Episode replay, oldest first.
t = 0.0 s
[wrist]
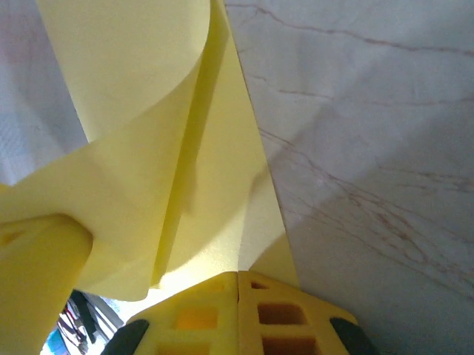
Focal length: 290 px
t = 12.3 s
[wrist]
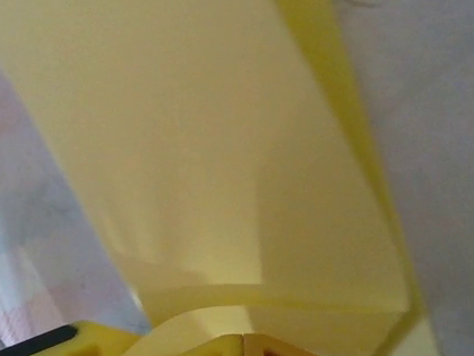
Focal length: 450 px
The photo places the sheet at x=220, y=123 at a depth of 3.3 in.
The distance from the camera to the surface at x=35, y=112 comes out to 6.2 in.
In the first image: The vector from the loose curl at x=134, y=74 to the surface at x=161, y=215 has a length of 1.9 in.
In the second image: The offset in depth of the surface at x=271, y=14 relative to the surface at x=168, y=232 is -1.9 in.
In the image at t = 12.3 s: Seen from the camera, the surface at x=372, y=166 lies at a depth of 2.5 in.
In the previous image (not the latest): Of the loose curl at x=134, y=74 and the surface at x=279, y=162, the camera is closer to the surface at x=279, y=162.
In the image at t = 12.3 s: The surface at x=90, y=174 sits 5.5 in from the camera.
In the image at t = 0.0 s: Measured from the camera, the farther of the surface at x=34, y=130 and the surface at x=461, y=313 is the surface at x=34, y=130.
